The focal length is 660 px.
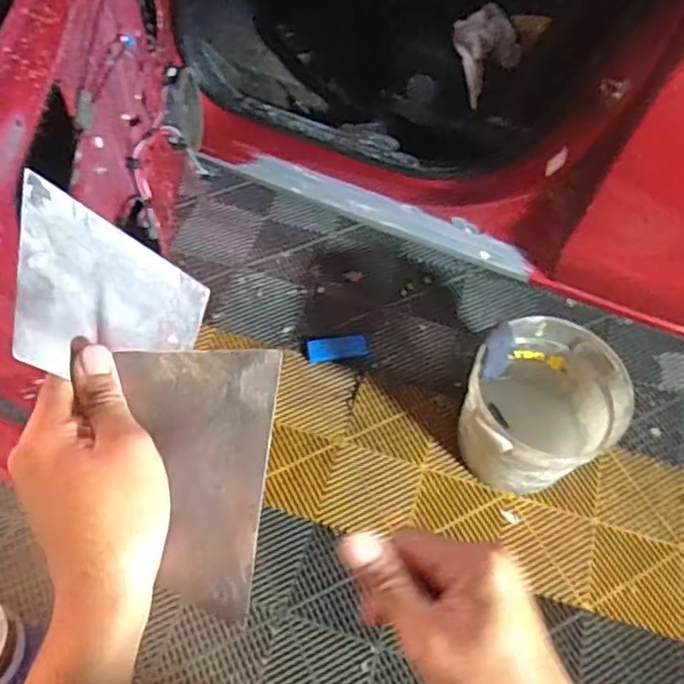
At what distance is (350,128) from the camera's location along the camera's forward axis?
147.4cm

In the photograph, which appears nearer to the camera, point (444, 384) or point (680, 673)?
point (680, 673)

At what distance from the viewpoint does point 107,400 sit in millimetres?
338

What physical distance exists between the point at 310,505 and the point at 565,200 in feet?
2.65

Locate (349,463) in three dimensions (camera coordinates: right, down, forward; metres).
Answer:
(0.016, 0.272, 1.486)

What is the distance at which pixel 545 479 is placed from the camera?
136.7 centimetres

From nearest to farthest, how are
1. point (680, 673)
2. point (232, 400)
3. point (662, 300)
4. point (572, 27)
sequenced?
point (232, 400), point (572, 27), point (680, 673), point (662, 300)

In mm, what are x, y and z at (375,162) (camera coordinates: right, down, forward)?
(73, -390, 1443)

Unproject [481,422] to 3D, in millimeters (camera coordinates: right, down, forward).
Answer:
(269, 154, 1270)

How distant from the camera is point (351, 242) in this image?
5.740 ft

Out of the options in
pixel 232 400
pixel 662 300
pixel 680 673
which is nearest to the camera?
pixel 232 400

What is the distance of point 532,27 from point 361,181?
0.47m

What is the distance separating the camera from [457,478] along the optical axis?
146.1 centimetres

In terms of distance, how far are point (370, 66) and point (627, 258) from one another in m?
0.71

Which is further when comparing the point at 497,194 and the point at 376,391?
the point at 376,391

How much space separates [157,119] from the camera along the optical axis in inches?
46.03

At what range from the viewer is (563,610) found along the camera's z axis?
1.34 meters

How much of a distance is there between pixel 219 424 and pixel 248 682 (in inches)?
42.00

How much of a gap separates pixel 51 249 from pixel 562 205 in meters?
1.08

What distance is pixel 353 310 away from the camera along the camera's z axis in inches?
64.58

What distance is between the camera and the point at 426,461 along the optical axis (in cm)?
148.1

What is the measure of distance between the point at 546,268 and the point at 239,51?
94.2 cm

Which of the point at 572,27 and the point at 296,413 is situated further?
the point at 296,413
